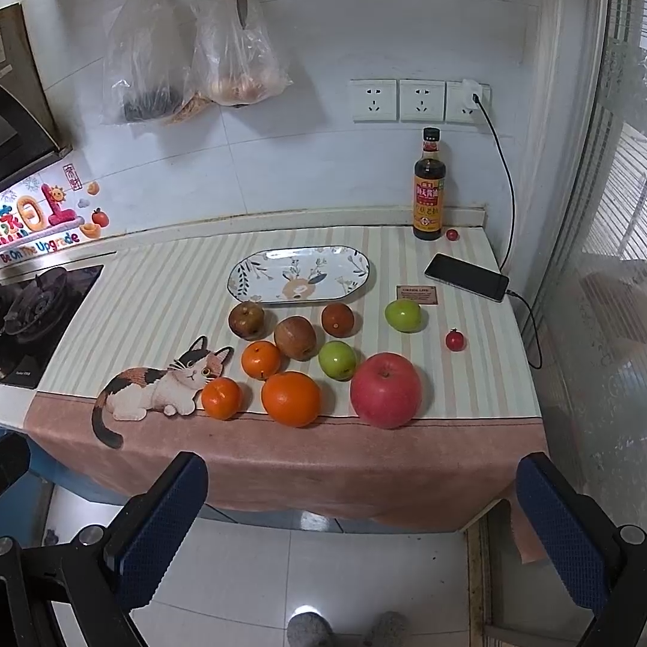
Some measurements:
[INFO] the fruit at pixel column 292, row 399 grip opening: 83 mm
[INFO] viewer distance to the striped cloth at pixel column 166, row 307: 695 mm
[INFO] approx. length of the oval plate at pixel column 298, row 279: 280 mm
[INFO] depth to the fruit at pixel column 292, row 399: 487 mm
